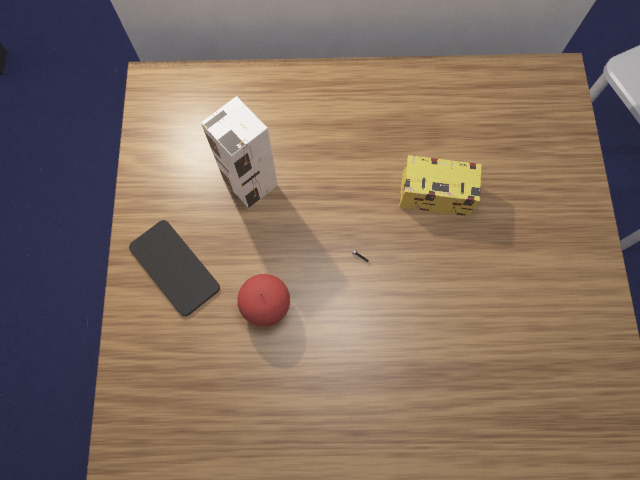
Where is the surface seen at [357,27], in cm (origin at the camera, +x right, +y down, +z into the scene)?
(7.3, -41.1, 106.8)

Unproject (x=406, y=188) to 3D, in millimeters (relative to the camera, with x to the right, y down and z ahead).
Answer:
(139, -83, 886)

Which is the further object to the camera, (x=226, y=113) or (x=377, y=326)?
(x=377, y=326)

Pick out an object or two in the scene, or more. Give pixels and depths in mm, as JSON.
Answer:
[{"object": "phone", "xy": [174, 268], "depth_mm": 907}]

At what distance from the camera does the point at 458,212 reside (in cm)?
93.5

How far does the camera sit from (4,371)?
1601mm

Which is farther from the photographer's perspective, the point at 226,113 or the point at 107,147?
the point at 107,147

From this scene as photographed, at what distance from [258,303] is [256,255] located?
123 millimetres

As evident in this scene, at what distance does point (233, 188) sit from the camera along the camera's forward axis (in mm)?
936

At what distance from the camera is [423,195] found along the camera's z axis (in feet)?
2.92

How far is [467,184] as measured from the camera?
888mm

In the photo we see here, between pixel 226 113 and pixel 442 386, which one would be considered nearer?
pixel 226 113

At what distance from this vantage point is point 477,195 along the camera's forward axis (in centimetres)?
88.2

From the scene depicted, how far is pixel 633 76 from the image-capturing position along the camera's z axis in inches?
54.23

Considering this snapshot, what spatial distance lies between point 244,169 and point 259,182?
7.7 cm

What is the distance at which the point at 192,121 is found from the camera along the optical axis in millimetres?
1002

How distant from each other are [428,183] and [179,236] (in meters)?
0.42

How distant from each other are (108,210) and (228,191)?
950 mm
